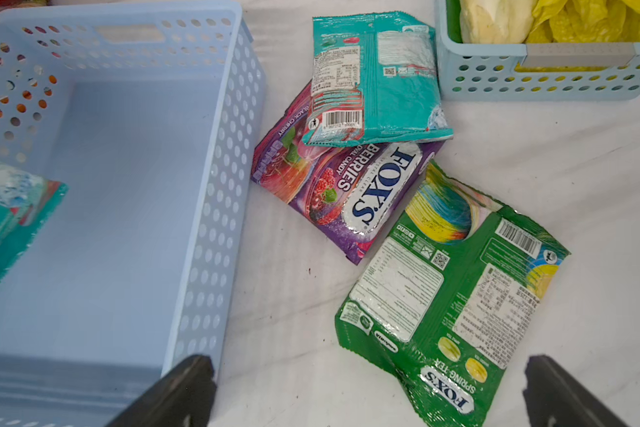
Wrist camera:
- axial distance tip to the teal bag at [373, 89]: 10 inches
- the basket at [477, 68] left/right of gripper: Right
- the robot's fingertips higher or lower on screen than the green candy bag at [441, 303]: Lower
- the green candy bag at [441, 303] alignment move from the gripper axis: Right: 2 inches / down: 4 inches
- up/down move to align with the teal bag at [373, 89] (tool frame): Up: 1 inch
